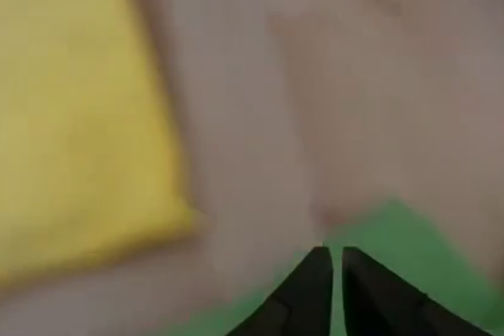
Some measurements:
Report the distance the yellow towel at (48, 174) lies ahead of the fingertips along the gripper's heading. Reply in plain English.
Roughly 0.04 m.
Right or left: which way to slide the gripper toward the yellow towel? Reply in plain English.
Left, judging by the image.
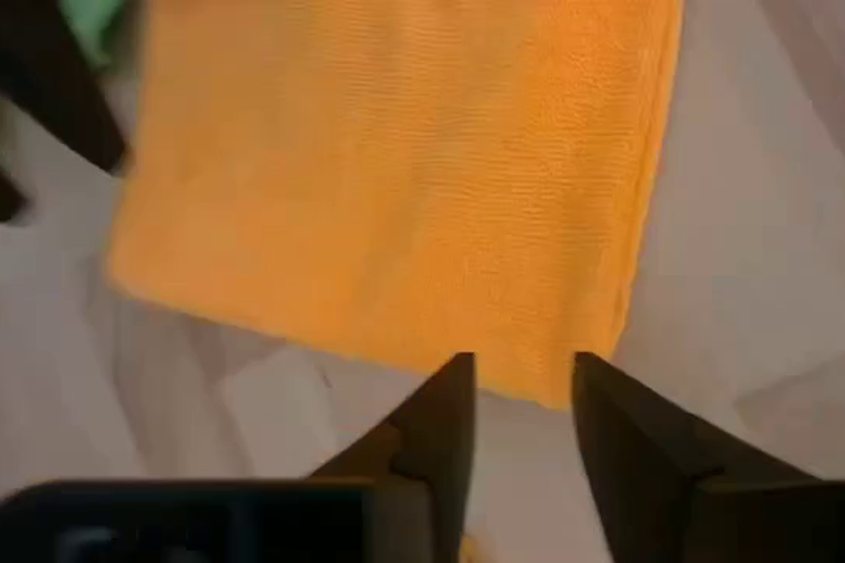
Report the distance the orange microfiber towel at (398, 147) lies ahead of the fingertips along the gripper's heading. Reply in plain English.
Roughly 0.11 m.
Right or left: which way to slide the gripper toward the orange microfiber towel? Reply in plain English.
Left, judging by the image.
